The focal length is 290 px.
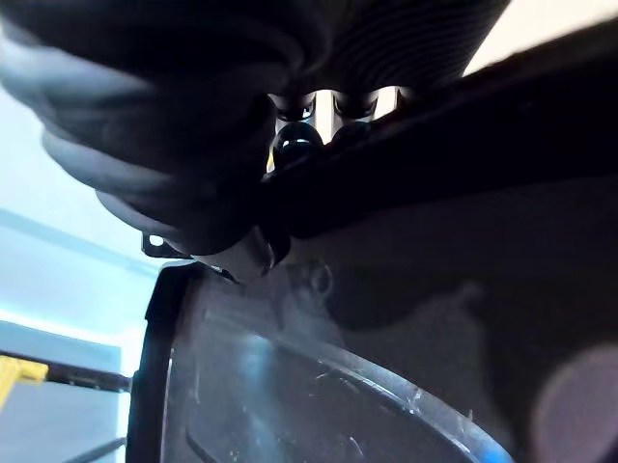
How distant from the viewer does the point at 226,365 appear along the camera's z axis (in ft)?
0.532

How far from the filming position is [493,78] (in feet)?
0.225

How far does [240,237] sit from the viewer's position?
0.257 feet

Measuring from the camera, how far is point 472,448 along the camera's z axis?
0.089 metres

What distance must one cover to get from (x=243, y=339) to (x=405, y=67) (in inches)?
5.42

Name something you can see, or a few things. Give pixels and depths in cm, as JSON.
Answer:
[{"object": "dark shell", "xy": [435, 193], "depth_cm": 9.4}]

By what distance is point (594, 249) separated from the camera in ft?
0.238

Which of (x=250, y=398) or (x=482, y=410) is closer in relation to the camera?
(x=482, y=410)

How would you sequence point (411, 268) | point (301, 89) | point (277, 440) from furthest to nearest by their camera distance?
point (277, 440) → point (411, 268) → point (301, 89)

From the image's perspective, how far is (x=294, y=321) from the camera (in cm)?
13.2

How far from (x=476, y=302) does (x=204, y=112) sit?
0.089m

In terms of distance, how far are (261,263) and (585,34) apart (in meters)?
0.097

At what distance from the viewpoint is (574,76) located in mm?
60

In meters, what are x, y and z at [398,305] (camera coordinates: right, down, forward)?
(0.034, 0.022, 0.103)

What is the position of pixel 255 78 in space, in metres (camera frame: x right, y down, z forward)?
(-0.008, -0.027, 0.048)

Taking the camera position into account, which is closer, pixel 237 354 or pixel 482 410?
pixel 482 410

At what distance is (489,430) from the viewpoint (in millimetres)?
86

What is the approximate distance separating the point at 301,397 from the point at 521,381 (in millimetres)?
80
